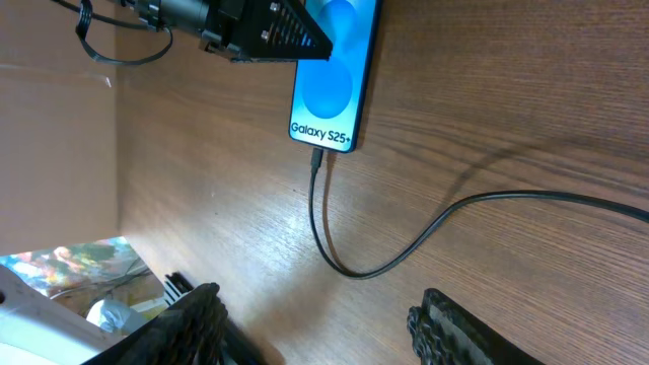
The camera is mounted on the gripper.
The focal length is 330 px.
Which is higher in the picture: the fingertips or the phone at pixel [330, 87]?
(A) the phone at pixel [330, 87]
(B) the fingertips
(A)
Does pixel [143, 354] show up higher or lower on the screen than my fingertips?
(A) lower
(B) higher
(A)
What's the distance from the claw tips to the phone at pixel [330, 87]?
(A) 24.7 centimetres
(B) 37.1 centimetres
(A)
